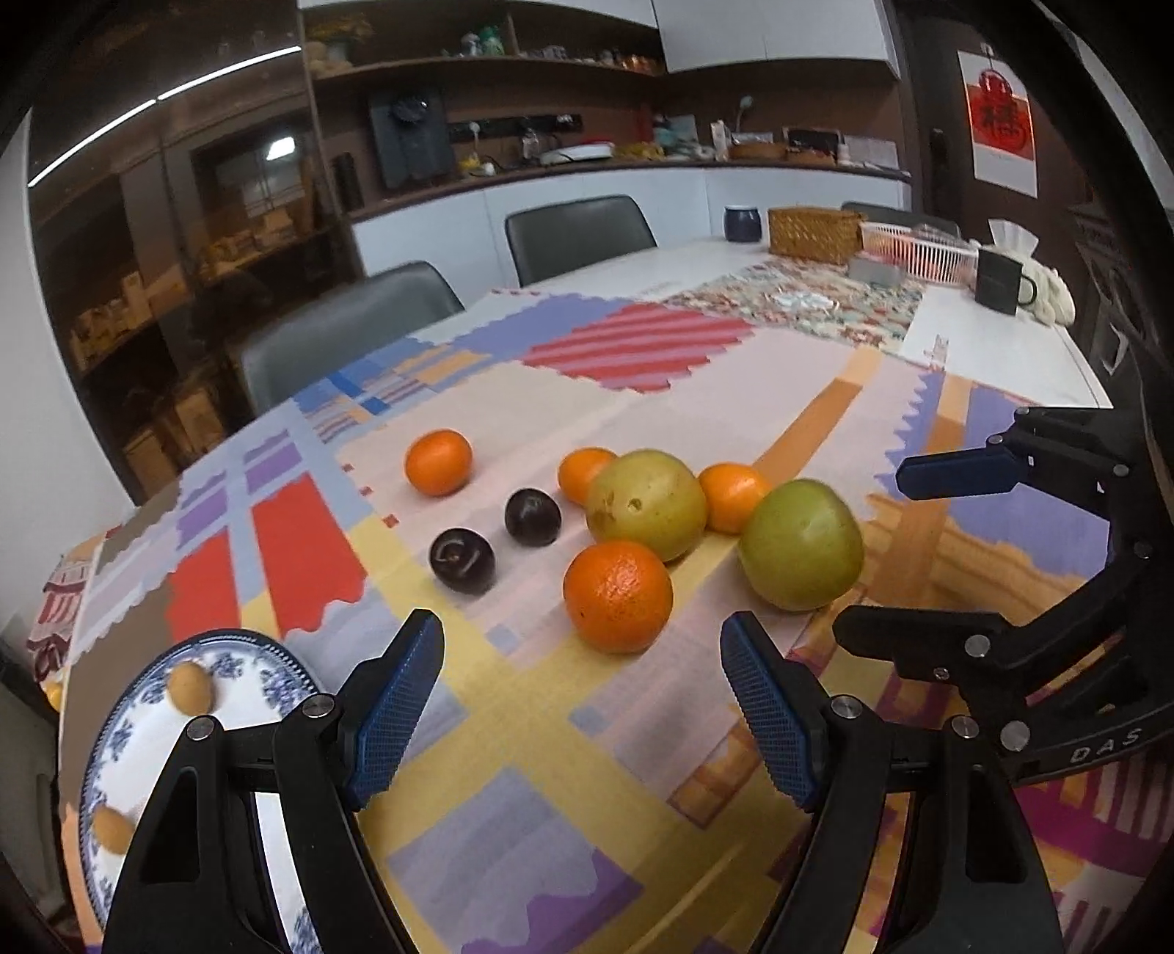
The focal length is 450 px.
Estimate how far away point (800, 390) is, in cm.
29.1
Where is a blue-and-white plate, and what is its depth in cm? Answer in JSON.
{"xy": [258, 677], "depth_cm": 15.6}
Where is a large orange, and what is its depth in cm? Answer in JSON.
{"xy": [617, 588], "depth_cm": 14.5}
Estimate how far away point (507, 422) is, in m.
0.317
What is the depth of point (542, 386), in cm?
35.8
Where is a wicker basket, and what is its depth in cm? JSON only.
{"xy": [800, 233], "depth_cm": 64.6}
